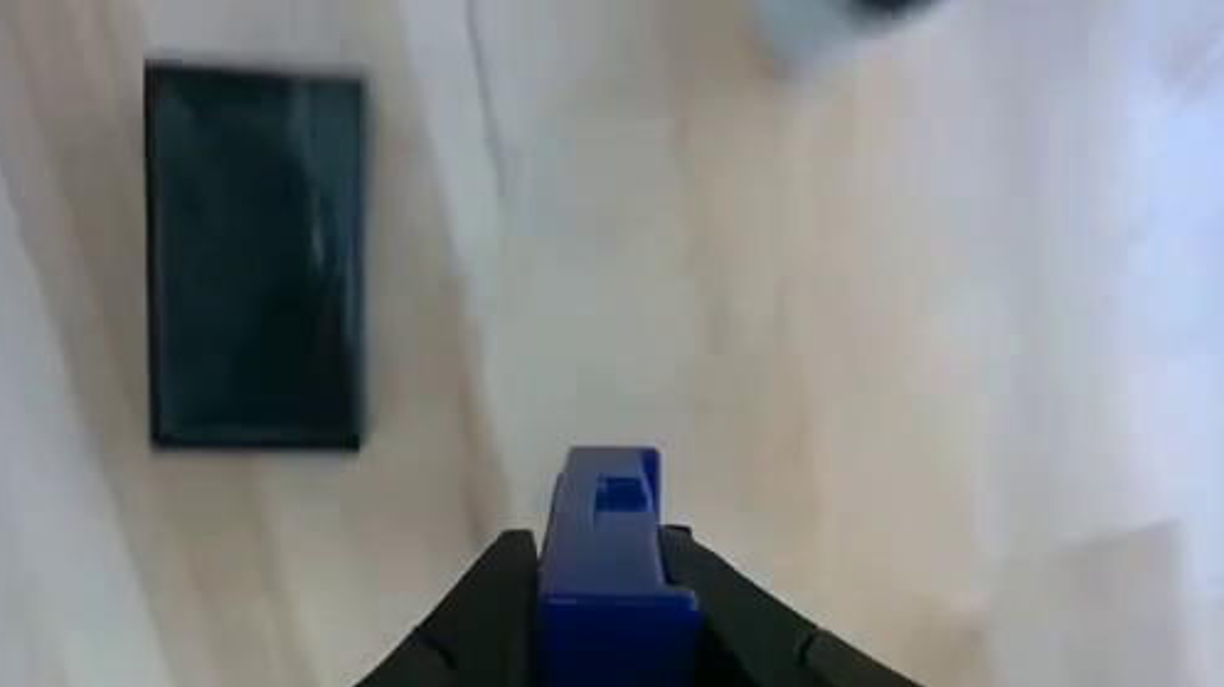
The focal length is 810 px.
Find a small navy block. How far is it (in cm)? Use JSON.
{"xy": [609, 614], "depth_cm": 7.3}
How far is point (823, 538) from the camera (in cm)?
16.9
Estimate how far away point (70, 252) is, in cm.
14.7
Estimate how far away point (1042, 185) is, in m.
0.160
